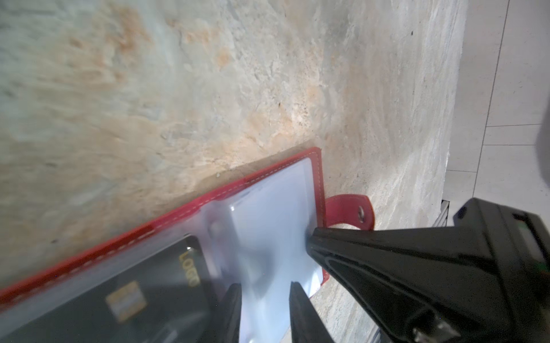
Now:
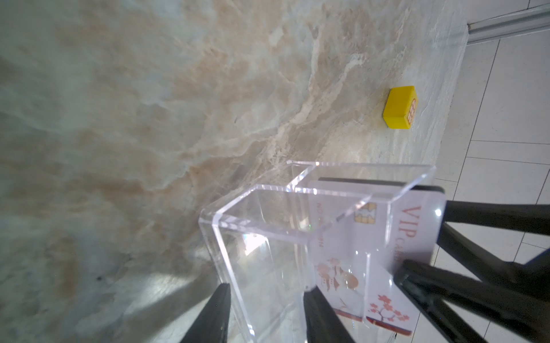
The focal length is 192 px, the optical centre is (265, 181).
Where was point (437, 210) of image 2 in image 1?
moved
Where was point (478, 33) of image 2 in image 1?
out of view
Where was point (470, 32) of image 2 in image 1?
out of view
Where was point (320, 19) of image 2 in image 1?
out of view
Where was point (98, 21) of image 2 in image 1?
out of view
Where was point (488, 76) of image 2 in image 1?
out of view
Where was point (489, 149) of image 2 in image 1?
out of view
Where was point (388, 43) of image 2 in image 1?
out of view
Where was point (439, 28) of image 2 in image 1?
out of view
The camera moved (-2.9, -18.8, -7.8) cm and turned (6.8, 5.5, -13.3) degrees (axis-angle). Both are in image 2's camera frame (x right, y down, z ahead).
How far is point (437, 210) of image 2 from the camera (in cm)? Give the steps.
In image 1: it moved, so can't triangulate
Depth ≈ 8.2 cm
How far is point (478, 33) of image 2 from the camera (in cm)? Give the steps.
In image 1: out of view, so can't triangulate
Depth ≈ 44.1 cm
